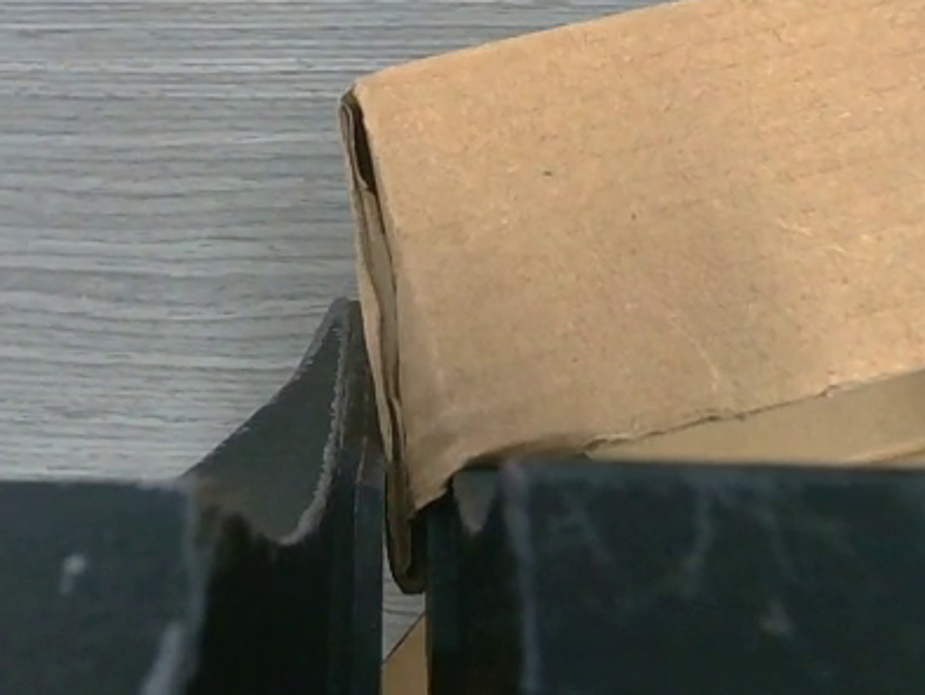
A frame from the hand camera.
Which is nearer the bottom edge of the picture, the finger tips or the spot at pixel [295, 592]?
The spot at pixel [295, 592].
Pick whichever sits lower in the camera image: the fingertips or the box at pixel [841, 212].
The fingertips.
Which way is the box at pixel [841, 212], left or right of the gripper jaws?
Right.
